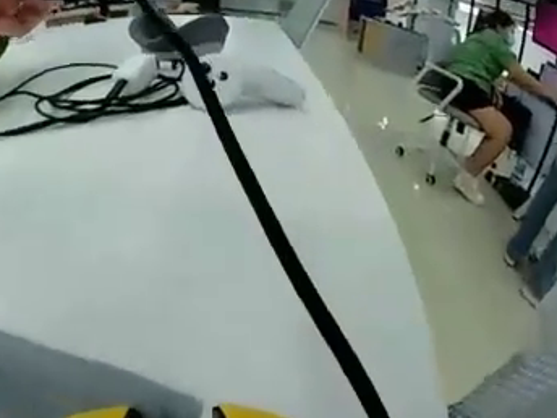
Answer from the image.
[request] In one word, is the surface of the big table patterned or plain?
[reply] Plain
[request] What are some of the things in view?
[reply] A table, cables, a chair, a seated person, a white controller-like device
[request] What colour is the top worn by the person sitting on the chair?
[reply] The seated person's top is green.
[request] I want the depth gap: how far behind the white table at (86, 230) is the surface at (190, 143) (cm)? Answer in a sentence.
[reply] In this image, the surface at (190, 143) is behind the white table at (86, 230) by roughly 10.5 centimetres.
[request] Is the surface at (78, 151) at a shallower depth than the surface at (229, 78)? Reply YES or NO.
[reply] YES
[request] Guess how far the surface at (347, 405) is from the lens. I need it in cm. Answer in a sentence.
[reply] The surface at (347, 405) is at a depth of 12.8 centimetres.
